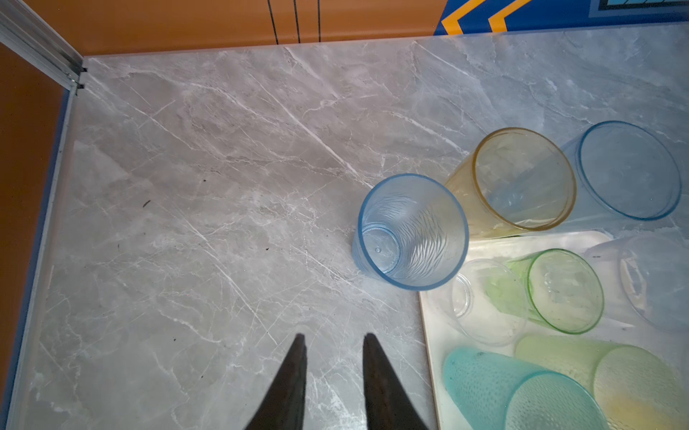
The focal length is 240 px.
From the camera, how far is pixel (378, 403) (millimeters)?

~65 millimeters

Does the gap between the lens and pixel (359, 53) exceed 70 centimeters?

No

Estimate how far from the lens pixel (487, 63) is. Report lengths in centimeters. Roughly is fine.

~39 centimeters

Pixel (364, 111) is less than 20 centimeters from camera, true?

No

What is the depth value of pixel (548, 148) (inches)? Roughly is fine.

~8 inches

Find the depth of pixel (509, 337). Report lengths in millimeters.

~290 millimeters

